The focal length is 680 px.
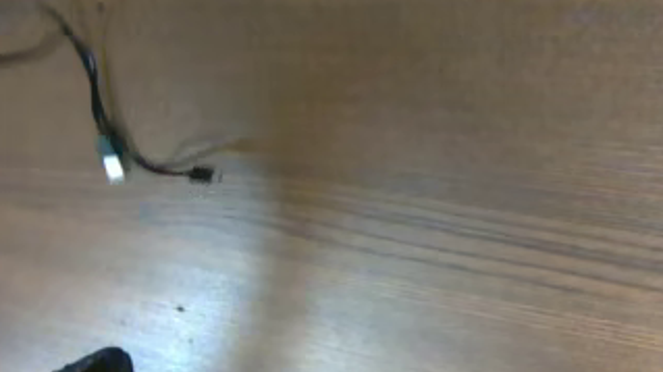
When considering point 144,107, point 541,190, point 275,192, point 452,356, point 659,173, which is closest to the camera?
point 659,173

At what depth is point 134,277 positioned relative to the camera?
1.660ft

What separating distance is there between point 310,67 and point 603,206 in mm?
169

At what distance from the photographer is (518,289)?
33.7 centimetres

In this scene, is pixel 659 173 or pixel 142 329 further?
pixel 142 329

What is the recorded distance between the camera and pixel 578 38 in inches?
11.12

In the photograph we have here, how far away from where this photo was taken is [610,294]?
0.311 m

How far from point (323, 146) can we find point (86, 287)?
0.849 ft

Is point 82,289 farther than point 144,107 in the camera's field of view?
Yes

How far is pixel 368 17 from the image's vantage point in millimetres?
338

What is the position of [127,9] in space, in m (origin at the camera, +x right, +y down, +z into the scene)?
(-0.123, -0.109, 0.430)

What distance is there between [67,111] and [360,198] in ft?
0.772

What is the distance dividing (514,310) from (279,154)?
0.519 ft

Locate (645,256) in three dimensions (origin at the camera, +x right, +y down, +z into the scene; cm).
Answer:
(14.4, 3.3, 29.5)

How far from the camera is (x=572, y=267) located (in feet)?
1.040

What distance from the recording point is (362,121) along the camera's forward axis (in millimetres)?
359

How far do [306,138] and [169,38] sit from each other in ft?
0.359

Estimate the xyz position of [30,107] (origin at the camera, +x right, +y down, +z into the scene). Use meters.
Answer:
(-0.211, -0.057, 0.512)

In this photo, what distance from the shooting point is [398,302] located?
1.255 ft

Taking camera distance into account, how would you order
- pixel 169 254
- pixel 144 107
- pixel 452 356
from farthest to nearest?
pixel 169 254 > pixel 144 107 > pixel 452 356

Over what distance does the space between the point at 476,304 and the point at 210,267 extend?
0.186m

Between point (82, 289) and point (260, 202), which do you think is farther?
point (82, 289)

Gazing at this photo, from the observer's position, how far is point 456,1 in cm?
31.0
